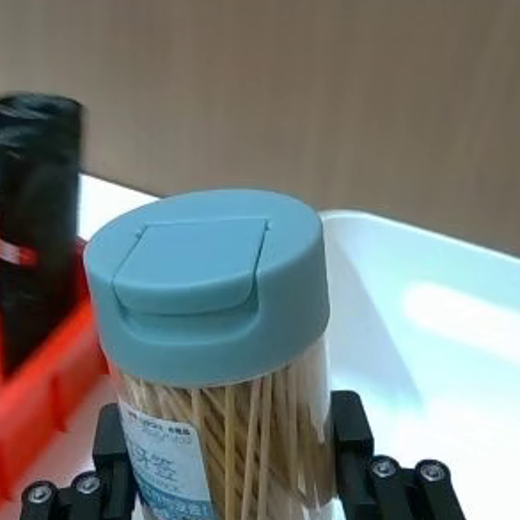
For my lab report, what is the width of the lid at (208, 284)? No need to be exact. around 4 cm
